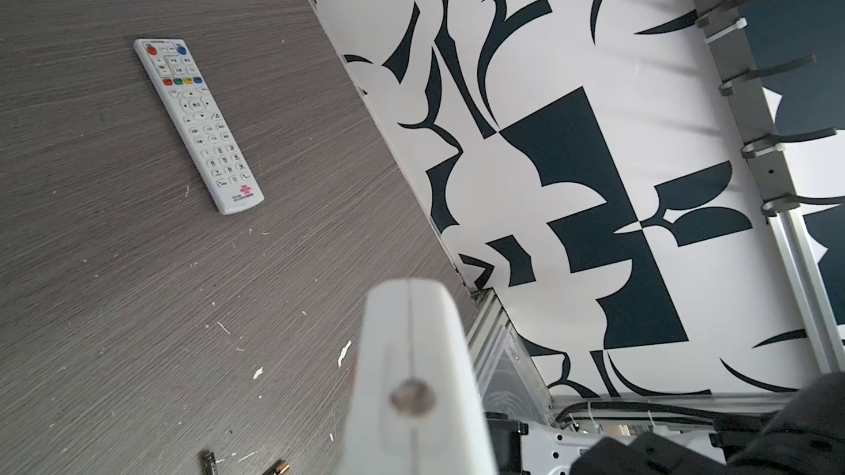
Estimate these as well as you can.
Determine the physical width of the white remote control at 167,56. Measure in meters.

Something like 0.048 meters.

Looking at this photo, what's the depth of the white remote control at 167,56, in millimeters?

Its depth is about 402 millimeters.

